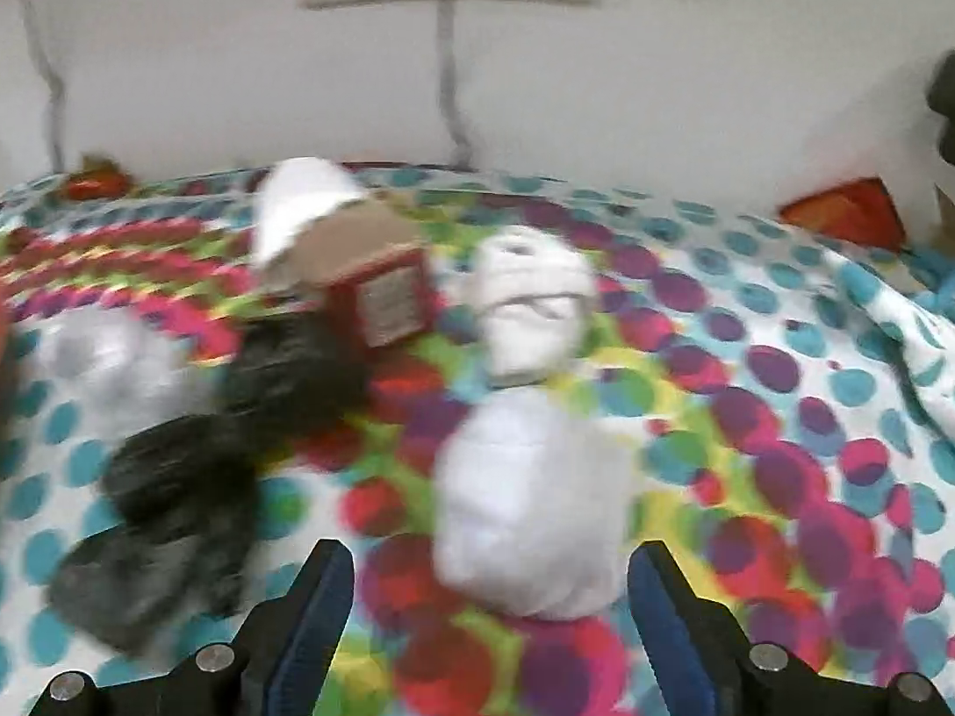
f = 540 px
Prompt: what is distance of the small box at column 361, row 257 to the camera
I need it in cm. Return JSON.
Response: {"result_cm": 18.2}

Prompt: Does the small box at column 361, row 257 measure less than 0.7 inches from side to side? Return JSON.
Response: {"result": false}

